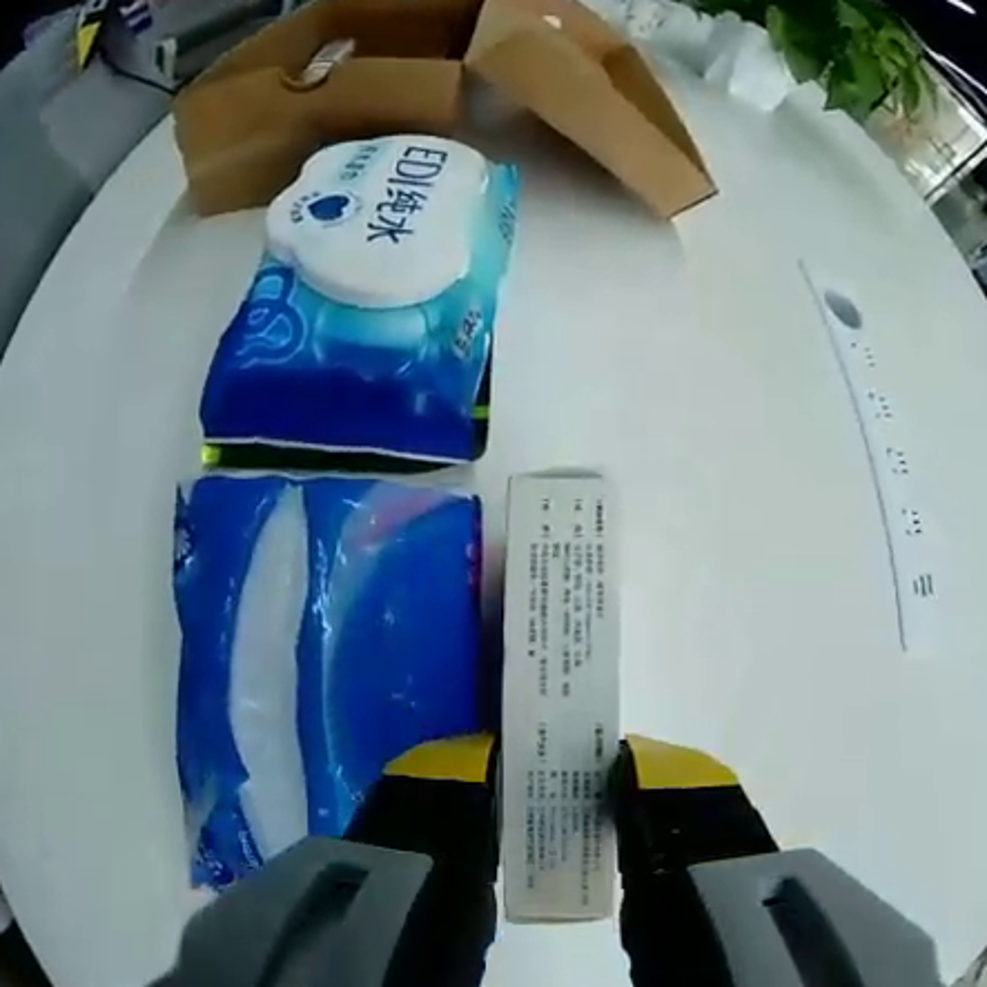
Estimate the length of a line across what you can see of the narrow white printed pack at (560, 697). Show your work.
True size ≈ 2.8 cm
Edges: (502, 696), (618, 698)
Size in the image = sqrt((618 - 502)^2 + (698 - 696)^2) = 116 px
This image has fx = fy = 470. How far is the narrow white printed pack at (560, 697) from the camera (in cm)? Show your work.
Depth = focal length * true size / size in the image = 470 * 2.8 / 116 = 11.3 cm
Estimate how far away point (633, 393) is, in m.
0.210
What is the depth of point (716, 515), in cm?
20.5
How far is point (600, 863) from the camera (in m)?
0.086
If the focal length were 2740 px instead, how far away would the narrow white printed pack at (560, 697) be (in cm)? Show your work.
Depth = focal length * true size / size in the image = 2740 * 2.8 / 116 = 66.1 cm
